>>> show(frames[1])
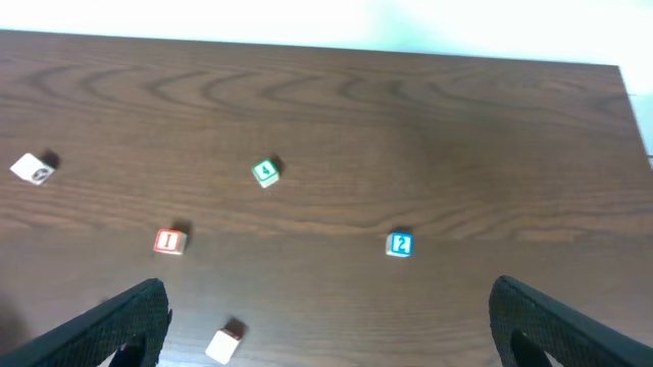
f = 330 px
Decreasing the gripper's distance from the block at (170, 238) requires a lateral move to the left.
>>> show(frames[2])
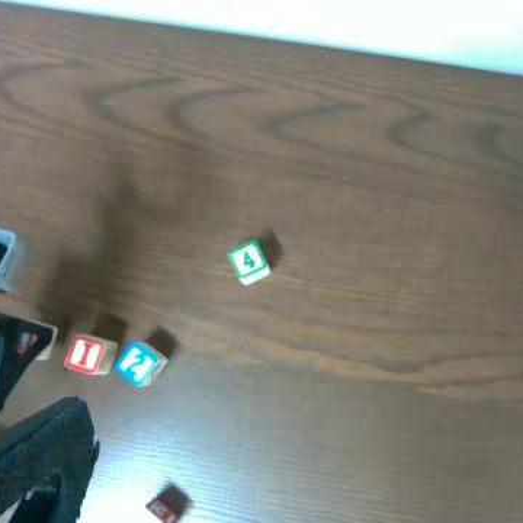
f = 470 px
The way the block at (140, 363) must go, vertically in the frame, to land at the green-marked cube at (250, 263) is up.
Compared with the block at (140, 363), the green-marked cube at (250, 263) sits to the right in the photo.
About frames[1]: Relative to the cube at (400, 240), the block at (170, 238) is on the left in the image.
